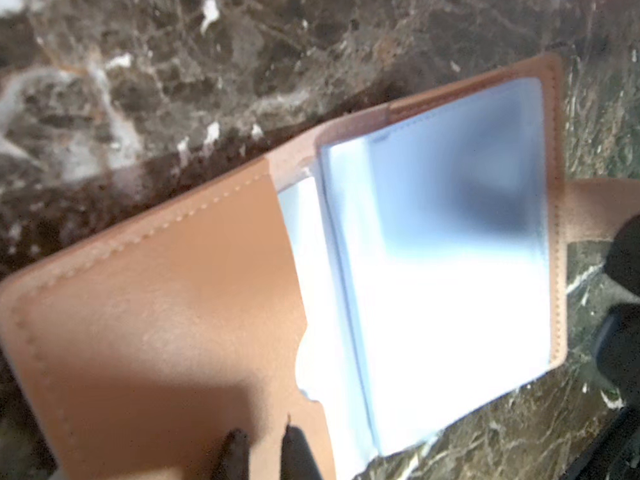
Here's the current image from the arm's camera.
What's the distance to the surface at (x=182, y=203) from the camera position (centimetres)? 8.2
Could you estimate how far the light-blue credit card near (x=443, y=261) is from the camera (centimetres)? 13.3
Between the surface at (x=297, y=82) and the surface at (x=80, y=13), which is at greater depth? surface at (x=297, y=82)
